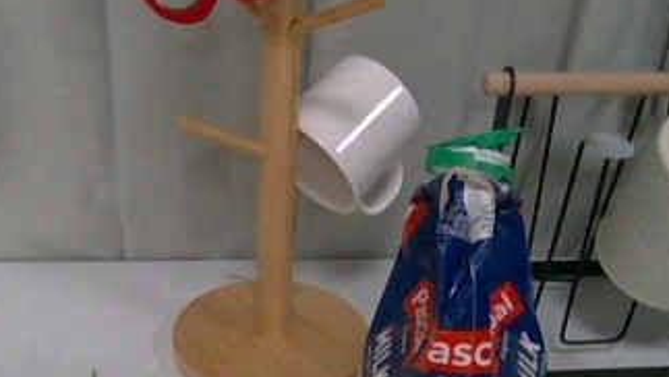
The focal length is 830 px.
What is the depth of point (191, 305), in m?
0.555
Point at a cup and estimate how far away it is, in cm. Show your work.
Position in the image: (357, 114)
Edges: (332, 210), (373, 60)
Size in pixels = √((373 − 332)² + (210 − 60)²) = 156 px
True size ≈ 9.2 cm
Distance from the camera = focal length × true size ÷ size in pixels = 830 × 9.2 ÷ 156 = 48.9 cm
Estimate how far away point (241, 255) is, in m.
0.630
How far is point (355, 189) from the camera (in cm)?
47.2
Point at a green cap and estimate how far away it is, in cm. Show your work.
Position in the image: (475, 150)
Edges: (427, 154), (508, 154)
Size in pixels = 508 − 427 = 81 px
True size ≈ 2.8 cm
Distance from the camera = focal length × true size ÷ size in pixels = 830 × 2.8 ÷ 81 = 28.7 cm
